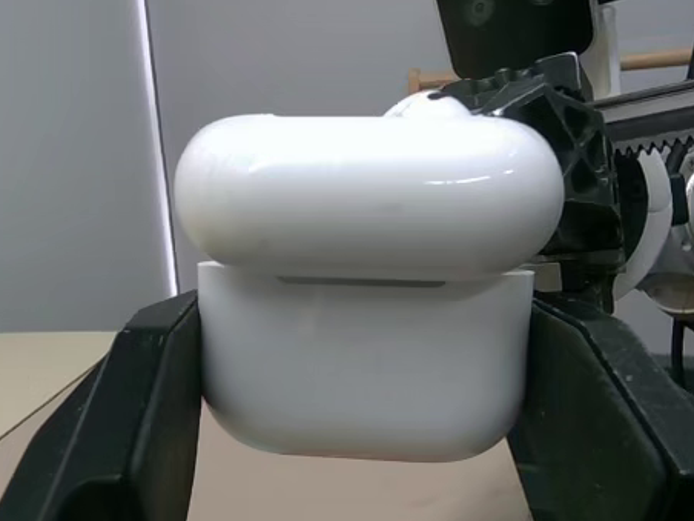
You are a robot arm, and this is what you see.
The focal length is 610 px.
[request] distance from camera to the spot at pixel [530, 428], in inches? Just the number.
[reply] 3.6
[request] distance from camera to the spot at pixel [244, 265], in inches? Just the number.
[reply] 3.1
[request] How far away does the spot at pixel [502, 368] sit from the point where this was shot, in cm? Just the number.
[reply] 8.7
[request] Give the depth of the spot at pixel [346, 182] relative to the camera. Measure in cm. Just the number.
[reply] 7.2
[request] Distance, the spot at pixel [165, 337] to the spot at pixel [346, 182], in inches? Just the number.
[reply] 1.2
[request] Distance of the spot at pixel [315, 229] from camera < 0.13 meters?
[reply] yes
